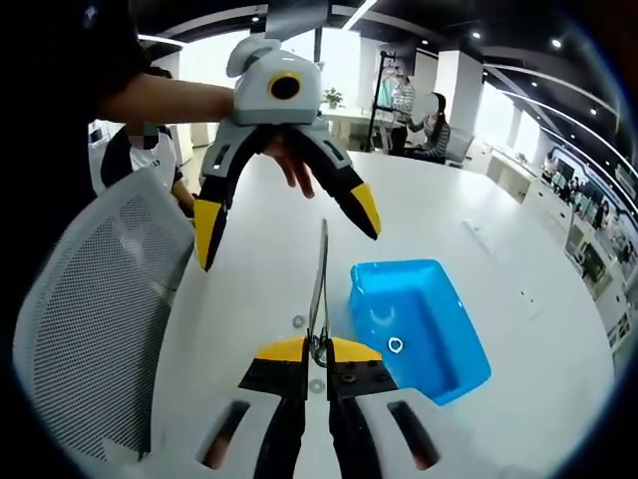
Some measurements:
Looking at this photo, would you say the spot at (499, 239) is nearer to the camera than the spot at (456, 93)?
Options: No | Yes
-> Yes
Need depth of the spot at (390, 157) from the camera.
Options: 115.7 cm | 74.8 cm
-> 74.8 cm
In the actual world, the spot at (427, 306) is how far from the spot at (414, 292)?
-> 2.7 cm
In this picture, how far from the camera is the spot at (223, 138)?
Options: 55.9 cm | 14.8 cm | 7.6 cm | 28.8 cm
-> 14.8 cm
